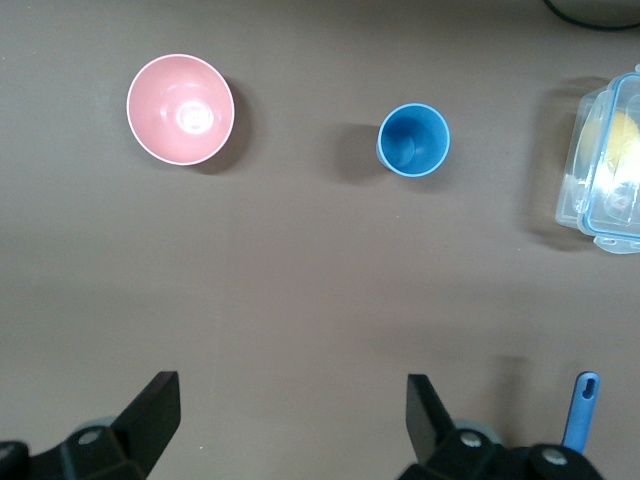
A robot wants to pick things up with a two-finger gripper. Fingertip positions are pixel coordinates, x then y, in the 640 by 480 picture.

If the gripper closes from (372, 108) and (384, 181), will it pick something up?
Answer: No

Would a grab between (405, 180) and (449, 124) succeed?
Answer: Yes

